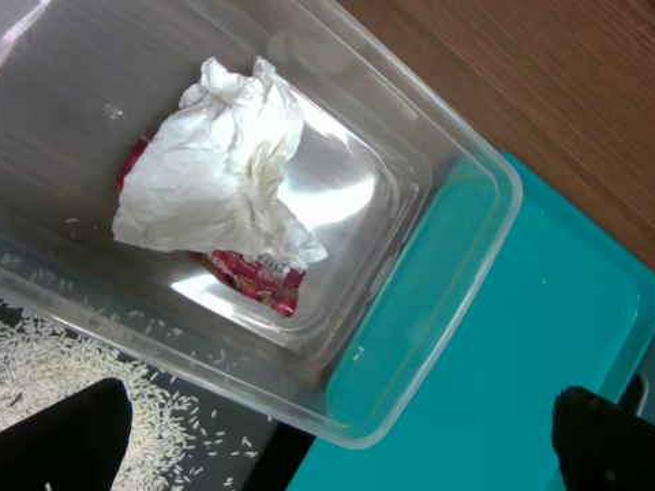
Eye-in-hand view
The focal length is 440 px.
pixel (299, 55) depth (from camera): 0.288 metres
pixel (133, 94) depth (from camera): 0.279 metres
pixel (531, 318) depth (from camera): 0.404 metres
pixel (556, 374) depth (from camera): 0.423 metres
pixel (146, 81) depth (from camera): 0.280 metres
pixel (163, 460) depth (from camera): 0.317 metres
